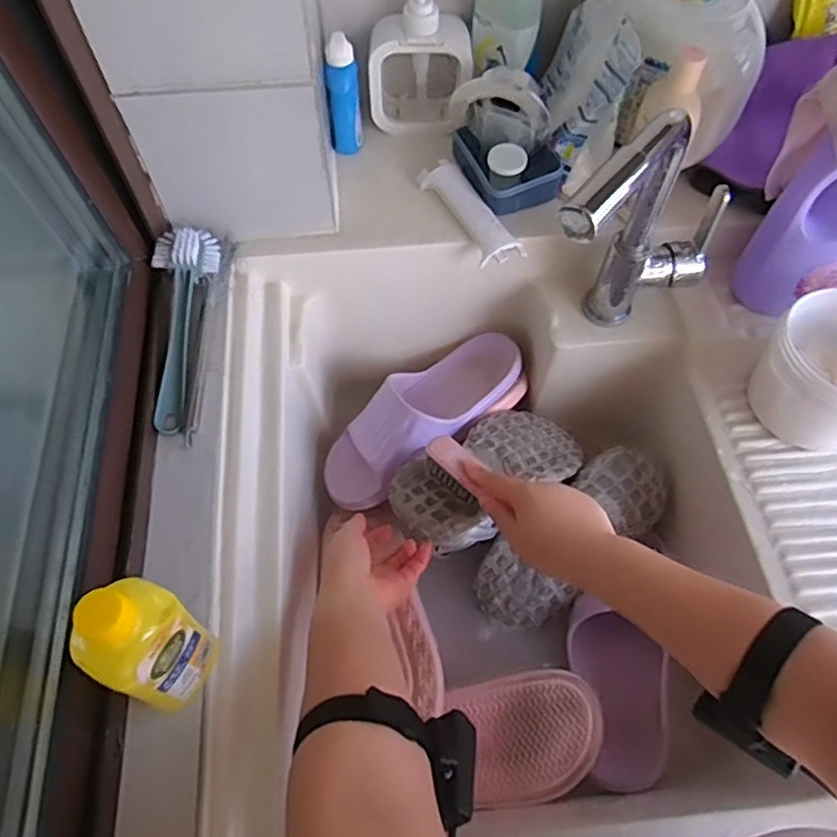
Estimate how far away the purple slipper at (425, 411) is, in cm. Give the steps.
Edge pixels: (325, 488), (518, 346)
Physical span across the view ≈ 26.8 cm
Span in pixels = √((518 - 325)² + (488 - 346)²) = 240 px
Focal length ≈ 650 px
Distance = focal length × physical span / span in pixels = 650 × 26.8 / 240 = 72.6 cm
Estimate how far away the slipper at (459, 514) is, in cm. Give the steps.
Edge pixels: (406, 536), (555, 423)
Physical span across the view ≈ 19.9 cm
Span in pixels = √((555 - 406)² + (536 - 423)²) = 187 px
Distance = focal length × physical span / span in pixels = 650 × 19.9 / 187 = 69.2 cm
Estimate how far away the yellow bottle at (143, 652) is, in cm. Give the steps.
Edge pixels: (74, 605), (208, 677)
Physical span across the view ≈ 9.5 cm
Span in pixels = √((208 - 74)² + (677 - 605)²) = 152 px
Distance = focal length × physical span / span in pixels = 650 × 9.5 / 152 = 40.6 cm
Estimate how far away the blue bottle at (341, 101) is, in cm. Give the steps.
Edge pixels: (338, 31), (347, 155)
Physical span across the view ≈ 13.2 cm
Span in pixels = √((347 - 338)² + (155 - 31)²) = 124 px
Distance = focal length × physical span / span in pixels = 650 × 13.2 / 124 = 69.2 cm
